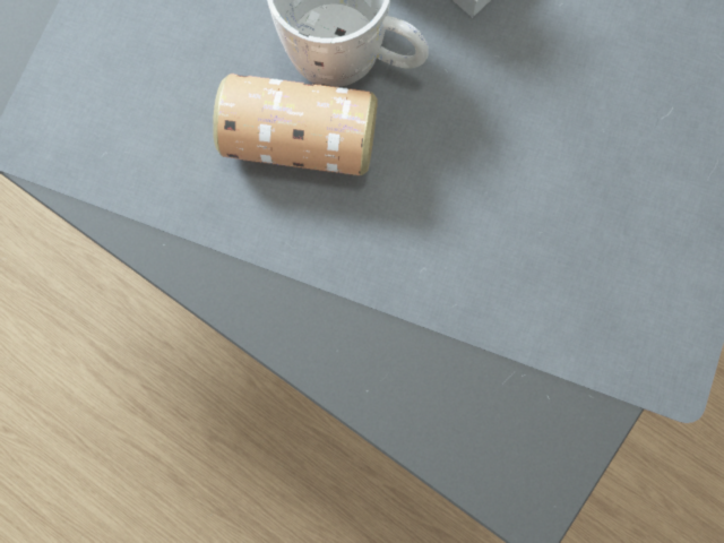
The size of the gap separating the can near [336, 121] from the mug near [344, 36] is 0.013 metres.
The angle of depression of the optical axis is 78°.
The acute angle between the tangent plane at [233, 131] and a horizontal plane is 42°.
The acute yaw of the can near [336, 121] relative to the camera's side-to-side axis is 8°.
